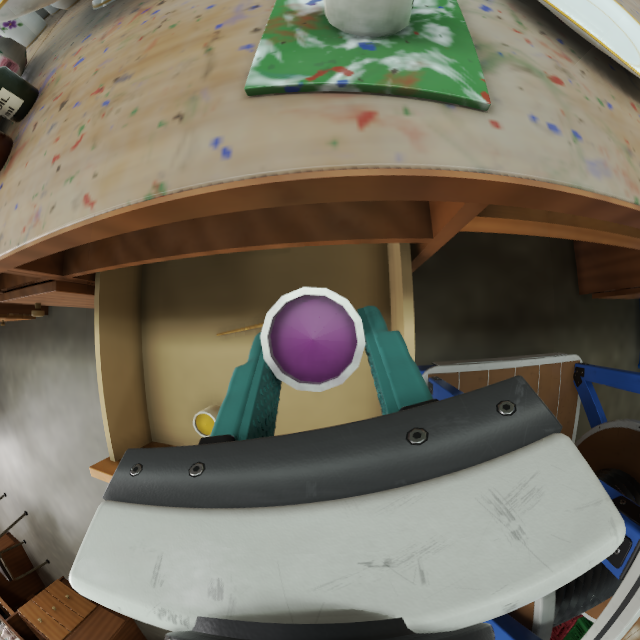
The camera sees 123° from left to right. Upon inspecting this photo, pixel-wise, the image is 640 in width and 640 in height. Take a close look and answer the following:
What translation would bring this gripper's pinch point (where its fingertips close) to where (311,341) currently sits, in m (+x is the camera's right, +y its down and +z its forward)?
(-0.003, 0.001, -0.027)

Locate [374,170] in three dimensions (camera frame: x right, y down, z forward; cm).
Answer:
(2.1, -5.7, 10.3)

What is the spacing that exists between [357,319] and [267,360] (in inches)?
1.63

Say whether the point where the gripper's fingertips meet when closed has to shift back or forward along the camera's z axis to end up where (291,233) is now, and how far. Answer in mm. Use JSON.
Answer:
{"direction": "forward", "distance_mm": 125}

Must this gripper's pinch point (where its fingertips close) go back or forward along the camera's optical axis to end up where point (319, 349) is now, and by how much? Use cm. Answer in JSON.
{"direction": "back", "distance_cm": 2.7}

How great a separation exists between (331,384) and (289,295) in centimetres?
4.1

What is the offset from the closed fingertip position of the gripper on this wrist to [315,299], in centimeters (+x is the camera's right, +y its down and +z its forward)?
(-0.2, -1.7, -2.6)

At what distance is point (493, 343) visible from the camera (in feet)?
2.729

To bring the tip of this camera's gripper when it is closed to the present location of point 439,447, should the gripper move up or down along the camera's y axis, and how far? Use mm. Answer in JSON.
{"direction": "down", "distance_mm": 17}

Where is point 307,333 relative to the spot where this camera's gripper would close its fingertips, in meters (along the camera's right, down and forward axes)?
(-0.005, -0.002, -0.027)

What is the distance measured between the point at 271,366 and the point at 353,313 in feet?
0.134

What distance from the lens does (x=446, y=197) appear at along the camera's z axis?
0.390ft

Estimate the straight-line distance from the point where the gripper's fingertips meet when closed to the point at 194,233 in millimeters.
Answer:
215

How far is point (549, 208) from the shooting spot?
114mm

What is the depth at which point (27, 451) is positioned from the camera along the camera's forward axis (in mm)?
1080

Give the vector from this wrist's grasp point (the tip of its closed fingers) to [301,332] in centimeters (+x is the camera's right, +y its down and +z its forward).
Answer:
(-0.8, -0.3, -2.6)

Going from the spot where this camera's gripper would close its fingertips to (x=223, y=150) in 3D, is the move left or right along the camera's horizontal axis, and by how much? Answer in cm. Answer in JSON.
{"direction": "left", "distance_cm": 4.1}

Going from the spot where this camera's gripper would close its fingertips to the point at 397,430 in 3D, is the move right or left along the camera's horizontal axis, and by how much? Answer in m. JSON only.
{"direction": "right", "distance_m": 0.017}

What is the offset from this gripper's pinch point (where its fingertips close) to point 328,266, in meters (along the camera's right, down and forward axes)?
(0.013, -0.089, 0.292)

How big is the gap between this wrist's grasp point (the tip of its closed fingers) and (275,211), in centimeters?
17.7
